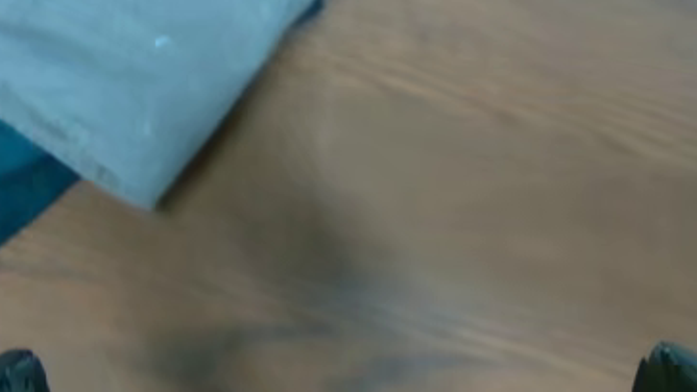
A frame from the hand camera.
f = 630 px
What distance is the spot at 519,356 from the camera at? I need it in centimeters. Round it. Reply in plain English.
The spot at 519,356 is at a depth of 38 cm.
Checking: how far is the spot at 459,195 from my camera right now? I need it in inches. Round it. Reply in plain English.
Measured from the camera, the spot at 459,195 is 17 in away.
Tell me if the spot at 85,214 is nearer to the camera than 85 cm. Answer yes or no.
yes
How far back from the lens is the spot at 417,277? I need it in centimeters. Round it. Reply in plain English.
The z-distance from the camera to the spot at 417,277 is 39 cm.
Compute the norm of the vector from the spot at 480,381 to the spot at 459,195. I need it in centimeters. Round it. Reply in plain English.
Taking depth into account, the spot at 480,381 and the spot at 459,195 are 12 cm apart.
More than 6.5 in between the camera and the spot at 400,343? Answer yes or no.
yes
